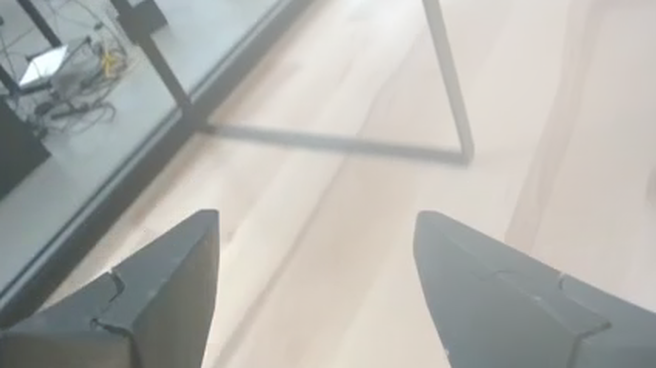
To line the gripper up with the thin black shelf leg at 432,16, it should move 5cm to the right and 4cm up.
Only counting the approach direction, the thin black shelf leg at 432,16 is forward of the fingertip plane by 10cm.
